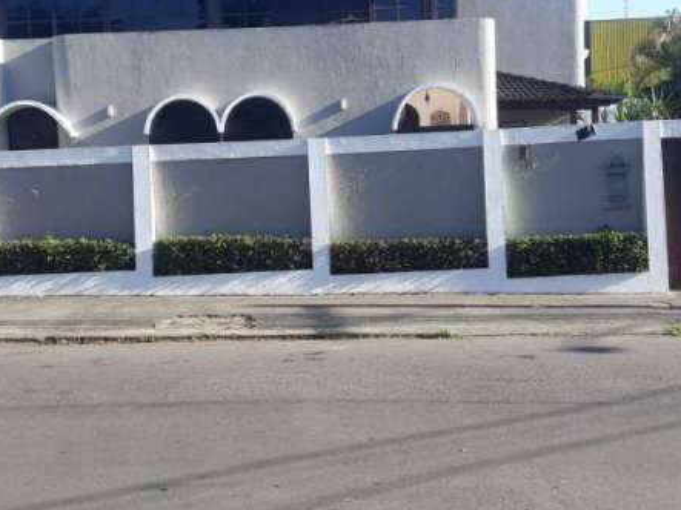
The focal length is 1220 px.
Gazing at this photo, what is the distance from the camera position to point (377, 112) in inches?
860

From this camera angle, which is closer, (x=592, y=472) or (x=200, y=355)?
(x=592, y=472)

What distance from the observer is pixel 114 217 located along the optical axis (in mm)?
17400

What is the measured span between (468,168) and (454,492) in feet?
34.5

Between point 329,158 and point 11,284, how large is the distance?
4.80 metres

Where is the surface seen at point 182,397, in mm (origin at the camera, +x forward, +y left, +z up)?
(9886, 1283, -1152)

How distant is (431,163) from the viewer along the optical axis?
17161mm

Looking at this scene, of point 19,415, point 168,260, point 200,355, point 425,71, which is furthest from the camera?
point 425,71

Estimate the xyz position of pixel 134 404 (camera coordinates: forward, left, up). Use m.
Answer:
(9.61, 1.62, -1.18)

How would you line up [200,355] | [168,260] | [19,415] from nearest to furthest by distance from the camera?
[19,415], [200,355], [168,260]

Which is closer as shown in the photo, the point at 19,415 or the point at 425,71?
the point at 19,415

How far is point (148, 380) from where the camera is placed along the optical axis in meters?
10.7

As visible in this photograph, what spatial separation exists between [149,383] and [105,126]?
482 inches

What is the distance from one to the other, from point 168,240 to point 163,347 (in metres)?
4.23

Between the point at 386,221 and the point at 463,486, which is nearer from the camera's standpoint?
the point at 463,486

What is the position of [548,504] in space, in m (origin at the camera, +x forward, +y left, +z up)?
(6.72, -1.14, -1.37)

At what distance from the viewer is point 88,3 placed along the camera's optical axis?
79.3 feet

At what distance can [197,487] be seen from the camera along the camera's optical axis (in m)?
7.13

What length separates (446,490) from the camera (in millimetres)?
7007

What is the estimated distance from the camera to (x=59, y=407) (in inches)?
375

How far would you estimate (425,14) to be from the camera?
2425cm

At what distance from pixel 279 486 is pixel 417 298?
30.6 ft

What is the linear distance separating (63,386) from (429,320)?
526 centimetres
